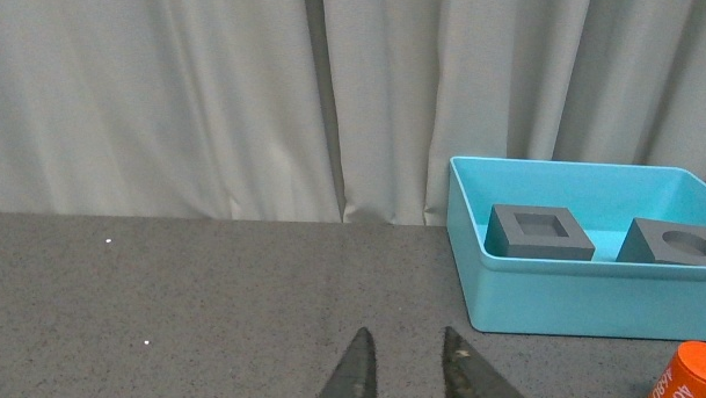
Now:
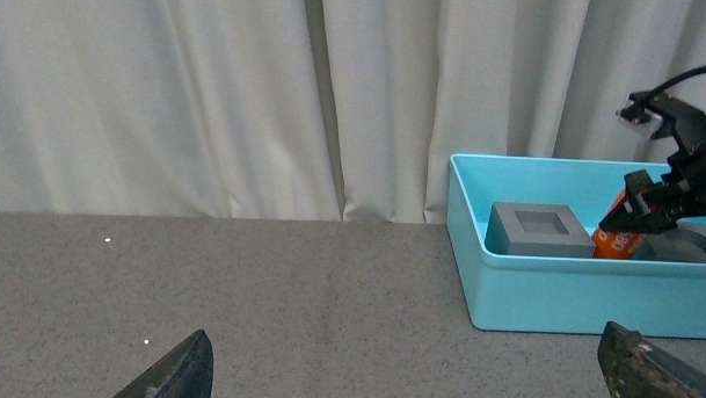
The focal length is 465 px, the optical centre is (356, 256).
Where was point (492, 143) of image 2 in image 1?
[491, 145]
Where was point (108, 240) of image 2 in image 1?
[109, 241]
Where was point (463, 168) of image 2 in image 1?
[462, 171]
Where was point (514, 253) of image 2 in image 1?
[513, 255]
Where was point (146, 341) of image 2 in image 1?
[146, 342]
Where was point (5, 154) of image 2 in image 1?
[6, 155]
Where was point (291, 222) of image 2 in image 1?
[291, 223]
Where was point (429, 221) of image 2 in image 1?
[429, 223]
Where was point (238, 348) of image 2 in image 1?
[238, 349]
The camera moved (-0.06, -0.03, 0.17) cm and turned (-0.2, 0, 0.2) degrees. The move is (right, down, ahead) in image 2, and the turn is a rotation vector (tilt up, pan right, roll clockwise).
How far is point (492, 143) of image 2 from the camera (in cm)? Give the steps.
Same point in image 1: (491, 145)
Lens distortion: small
Corrected for the turn = (491, 145) rotated by (0.2, 0, -0.2) degrees = (491, 143)
Parallax in x = 491 − 492 = -1 px, too small to triangulate
Depth by eye ≈ 60.8 cm
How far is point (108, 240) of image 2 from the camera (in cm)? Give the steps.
Same point in image 1: (109, 241)
Lens distortion: small
Corrected for the turn = (109, 241) rotated by (0.2, 0, -0.2) degrees = (109, 240)
Parallax in x = 109 − 108 = 1 px, too small to triangulate
Depth by eye ≈ 61.2 cm
